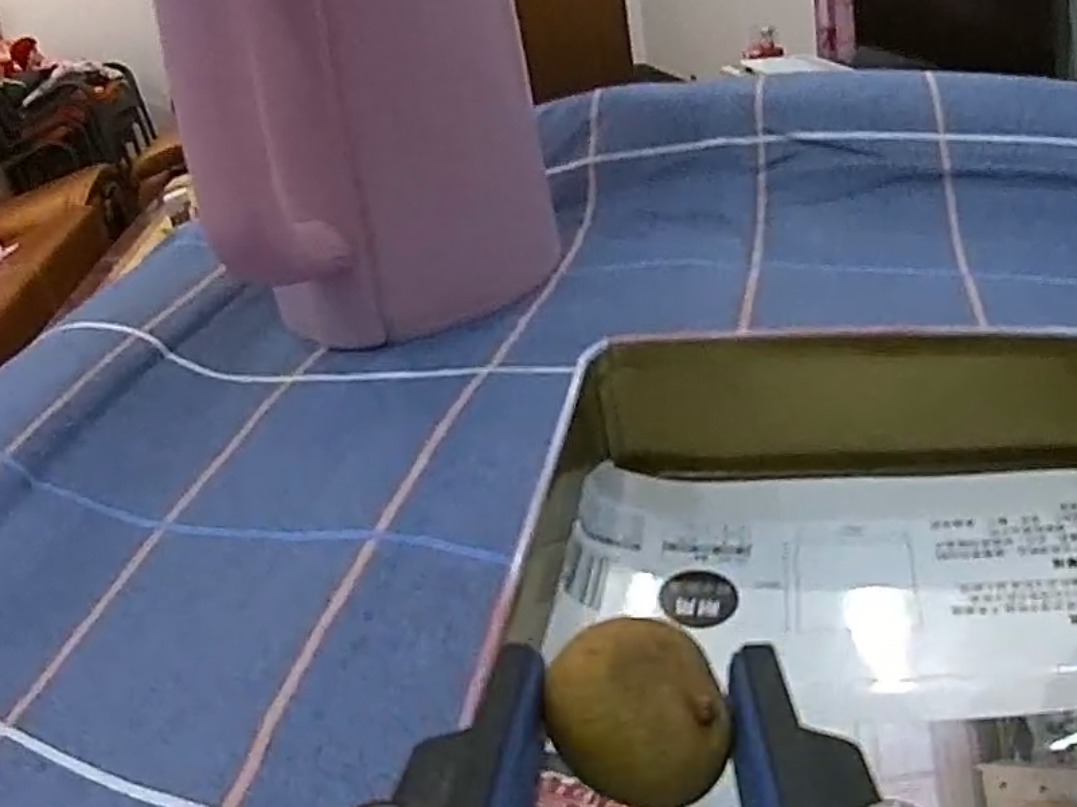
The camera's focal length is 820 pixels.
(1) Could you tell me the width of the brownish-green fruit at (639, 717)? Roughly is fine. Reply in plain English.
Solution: 2 centimeters or so.
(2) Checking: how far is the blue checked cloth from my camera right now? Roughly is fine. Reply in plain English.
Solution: The depth is 21 centimeters.
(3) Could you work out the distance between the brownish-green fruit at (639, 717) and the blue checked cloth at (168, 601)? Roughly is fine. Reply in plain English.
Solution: Around 17 centimeters, point to point.
